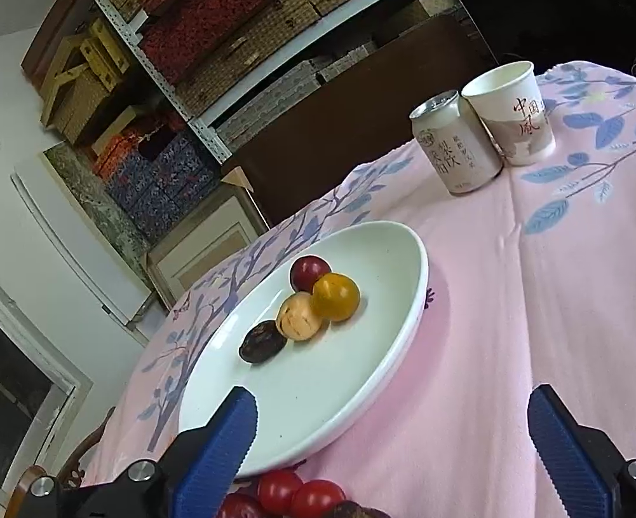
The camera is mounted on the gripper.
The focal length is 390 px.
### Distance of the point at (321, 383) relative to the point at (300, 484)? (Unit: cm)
8.2

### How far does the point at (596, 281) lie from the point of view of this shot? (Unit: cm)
17.1

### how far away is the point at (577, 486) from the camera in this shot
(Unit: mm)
61

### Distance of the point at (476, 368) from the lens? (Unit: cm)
19.7

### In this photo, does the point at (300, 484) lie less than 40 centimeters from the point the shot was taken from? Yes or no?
Yes

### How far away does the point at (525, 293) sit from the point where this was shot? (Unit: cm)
20.9

